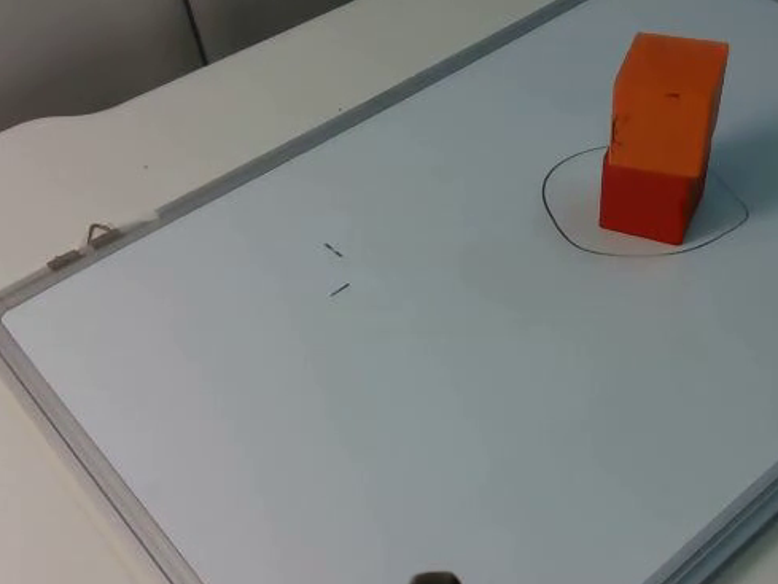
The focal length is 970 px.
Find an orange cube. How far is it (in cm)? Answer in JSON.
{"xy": [672, 104], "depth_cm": 49.1}
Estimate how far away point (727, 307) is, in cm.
53.3
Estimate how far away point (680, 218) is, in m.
0.546
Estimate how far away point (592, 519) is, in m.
0.450
